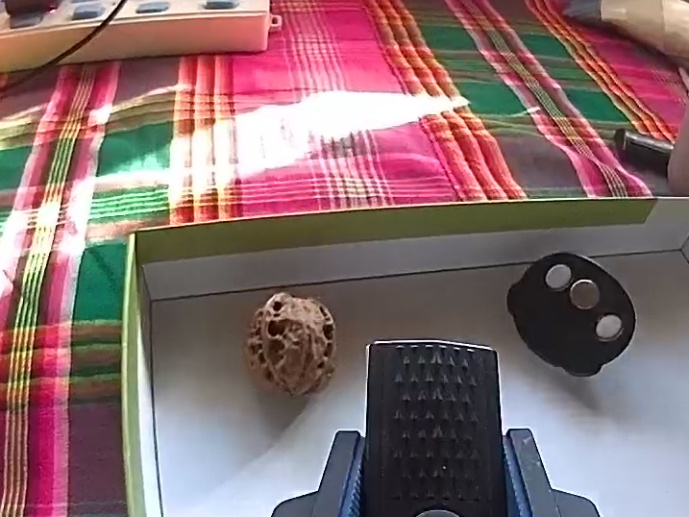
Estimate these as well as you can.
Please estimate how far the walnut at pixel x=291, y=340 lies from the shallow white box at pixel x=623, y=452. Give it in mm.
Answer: 119 mm
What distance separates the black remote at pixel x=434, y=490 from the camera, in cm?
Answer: 10.7 cm
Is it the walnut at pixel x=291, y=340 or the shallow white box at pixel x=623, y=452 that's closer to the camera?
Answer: the walnut
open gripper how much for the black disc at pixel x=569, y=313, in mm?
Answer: 46 mm
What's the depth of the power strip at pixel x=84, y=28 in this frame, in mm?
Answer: 271 mm
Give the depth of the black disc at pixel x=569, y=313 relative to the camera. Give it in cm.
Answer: 20.5 cm
